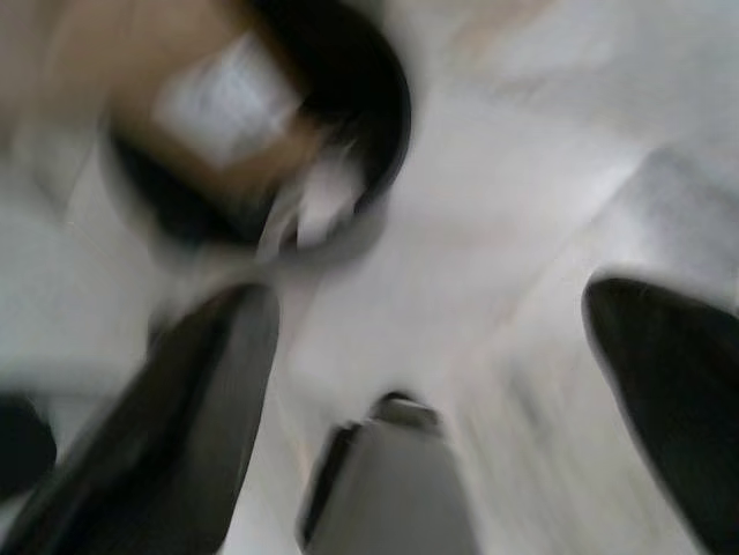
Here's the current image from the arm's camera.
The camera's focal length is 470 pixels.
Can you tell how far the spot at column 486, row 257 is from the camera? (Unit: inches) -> 25.6 inches
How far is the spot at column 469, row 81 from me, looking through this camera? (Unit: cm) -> 69.0 centimetres
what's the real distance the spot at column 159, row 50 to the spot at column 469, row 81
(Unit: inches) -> 18.0 inches
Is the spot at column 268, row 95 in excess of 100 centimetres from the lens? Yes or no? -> no
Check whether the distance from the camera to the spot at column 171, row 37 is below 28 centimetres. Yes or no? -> no
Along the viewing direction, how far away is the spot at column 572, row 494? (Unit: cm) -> 59.9 centimetres
